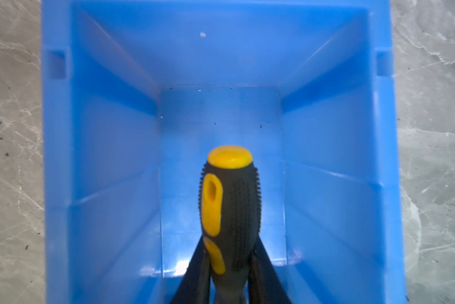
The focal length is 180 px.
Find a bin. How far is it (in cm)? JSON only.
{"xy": [271, 90], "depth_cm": 19.0}
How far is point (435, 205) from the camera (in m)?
0.211
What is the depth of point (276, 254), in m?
0.188
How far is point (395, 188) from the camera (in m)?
0.084
